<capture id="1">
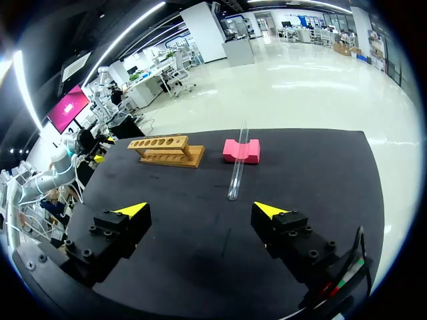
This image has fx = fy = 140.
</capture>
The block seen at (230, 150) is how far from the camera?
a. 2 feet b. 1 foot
b.

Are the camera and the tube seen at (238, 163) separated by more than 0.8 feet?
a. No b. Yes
b.

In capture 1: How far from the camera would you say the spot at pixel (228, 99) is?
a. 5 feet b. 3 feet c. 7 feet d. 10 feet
c.

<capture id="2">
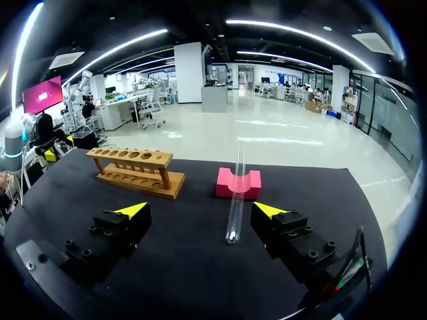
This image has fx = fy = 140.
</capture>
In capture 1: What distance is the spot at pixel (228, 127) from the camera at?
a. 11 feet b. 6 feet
b.

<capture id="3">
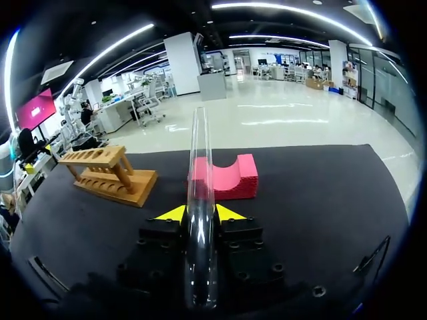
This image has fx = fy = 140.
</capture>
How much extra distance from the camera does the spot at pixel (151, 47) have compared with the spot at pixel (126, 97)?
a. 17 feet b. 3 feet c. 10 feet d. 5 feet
b.

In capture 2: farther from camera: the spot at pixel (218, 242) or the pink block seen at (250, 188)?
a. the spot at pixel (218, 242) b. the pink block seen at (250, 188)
b.

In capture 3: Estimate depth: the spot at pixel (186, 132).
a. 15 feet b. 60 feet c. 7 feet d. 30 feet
c.

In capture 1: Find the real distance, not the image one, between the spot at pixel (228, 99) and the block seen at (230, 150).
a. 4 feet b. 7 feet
b.

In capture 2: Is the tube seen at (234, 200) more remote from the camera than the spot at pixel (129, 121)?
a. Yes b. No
b.

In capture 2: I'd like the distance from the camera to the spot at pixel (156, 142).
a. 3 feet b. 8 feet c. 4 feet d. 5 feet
b.

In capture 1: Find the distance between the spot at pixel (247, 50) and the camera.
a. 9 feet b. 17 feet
a.

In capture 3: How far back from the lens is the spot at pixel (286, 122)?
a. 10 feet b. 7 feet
b.

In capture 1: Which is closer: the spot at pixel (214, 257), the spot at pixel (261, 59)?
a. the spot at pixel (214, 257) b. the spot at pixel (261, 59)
a.

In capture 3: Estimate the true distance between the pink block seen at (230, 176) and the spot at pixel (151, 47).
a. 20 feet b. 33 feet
a.

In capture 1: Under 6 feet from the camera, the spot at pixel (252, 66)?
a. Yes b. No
b.

